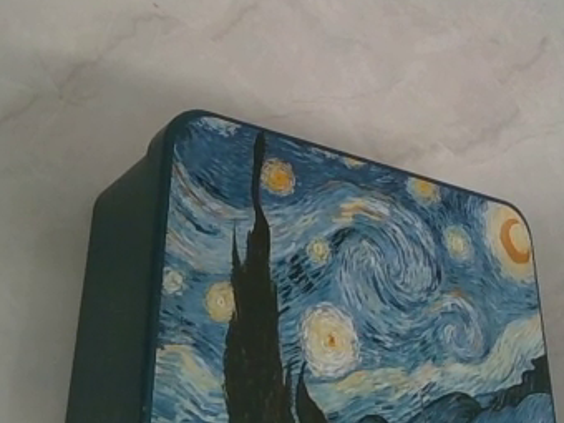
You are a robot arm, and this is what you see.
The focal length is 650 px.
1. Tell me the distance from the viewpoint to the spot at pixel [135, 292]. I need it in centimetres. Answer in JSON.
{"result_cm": 19.0}
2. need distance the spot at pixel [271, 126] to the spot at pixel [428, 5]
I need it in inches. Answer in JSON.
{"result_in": 7.0}
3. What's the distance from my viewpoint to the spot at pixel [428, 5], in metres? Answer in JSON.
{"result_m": 0.429}
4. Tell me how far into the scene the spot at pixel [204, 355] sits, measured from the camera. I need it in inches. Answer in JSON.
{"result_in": 7.3}
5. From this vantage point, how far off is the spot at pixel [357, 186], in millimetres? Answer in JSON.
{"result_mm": 235}
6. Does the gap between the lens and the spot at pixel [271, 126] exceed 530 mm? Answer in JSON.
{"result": false}
